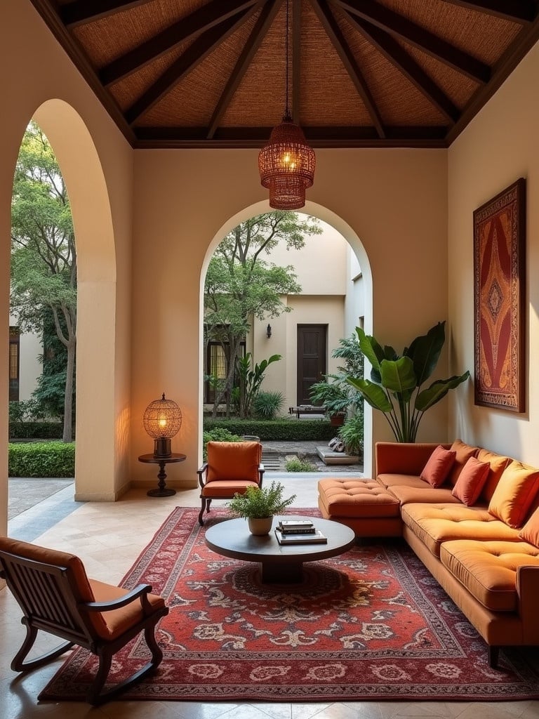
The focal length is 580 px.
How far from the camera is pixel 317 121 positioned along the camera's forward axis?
7.43 m

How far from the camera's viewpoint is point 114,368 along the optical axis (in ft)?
22.8

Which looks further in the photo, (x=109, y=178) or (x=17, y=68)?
(x=109, y=178)

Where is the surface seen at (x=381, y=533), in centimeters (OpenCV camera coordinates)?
(100, 155, 520)

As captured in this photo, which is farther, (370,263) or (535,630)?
(370,263)

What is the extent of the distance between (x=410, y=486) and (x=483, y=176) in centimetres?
337

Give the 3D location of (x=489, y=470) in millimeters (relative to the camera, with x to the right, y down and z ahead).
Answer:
(1877, 949, 4973)

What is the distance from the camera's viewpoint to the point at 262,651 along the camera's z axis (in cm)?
329

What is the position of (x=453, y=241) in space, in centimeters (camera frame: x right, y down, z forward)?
(232, -148, 735)

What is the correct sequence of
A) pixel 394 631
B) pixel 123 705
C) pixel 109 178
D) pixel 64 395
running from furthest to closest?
pixel 64 395
pixel 109 178
pixel 394 631
pixel 123 705

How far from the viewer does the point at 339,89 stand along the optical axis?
22.3ft

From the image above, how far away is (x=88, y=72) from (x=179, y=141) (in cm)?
192

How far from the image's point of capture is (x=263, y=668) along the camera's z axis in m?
3.11

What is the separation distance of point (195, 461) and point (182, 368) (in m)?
1.25

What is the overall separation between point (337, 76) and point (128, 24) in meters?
2.38

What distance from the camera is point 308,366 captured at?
51.1ft

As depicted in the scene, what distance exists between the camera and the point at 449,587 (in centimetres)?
376

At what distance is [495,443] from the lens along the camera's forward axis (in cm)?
578

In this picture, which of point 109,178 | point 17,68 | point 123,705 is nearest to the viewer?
point 123,705

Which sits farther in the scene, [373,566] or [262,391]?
[262,391]

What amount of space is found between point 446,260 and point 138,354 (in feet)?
13.8

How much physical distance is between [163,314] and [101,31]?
3375 millimetres

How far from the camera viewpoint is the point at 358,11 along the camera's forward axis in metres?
5.33
